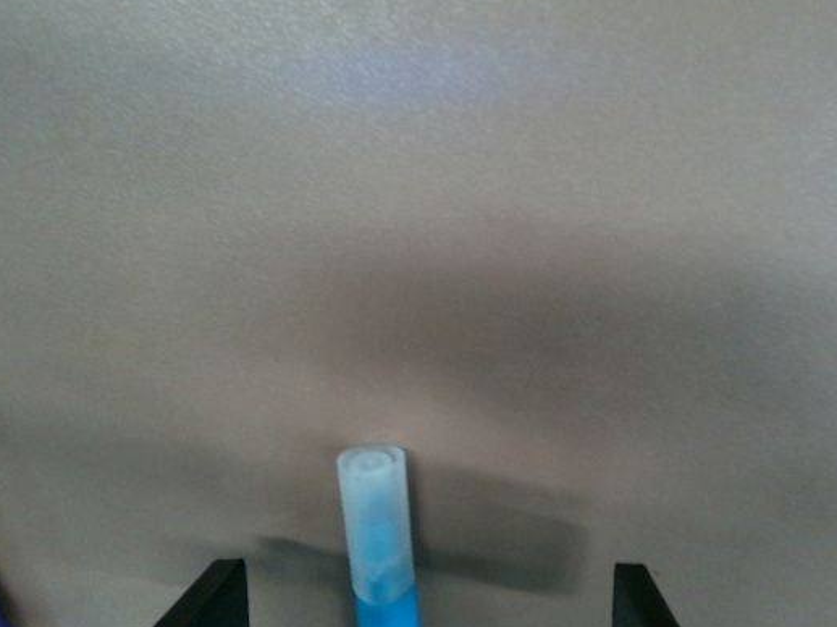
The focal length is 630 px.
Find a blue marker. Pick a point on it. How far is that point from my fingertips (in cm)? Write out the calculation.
Where the fingertips would meet: at (437, 579), depth ≈ 16.4 cm
Blue marker: at (372, 474), depth ≈ 14.6 cm
Ahead = object depth − fingertip depth = 14.6 − 16.4 = -1.8 cm
Right of the fingertips ≈ -1.4 cm
Down from the fingertips ≈ -3.1 cm
Total distance = √(ahead² + right² + down²) = √((-1.8)² + (-1.4)² + (-3.1)²) = 3.8 cm
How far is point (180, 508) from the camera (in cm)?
15.6
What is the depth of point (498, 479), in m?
0.154
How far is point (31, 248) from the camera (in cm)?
13.6
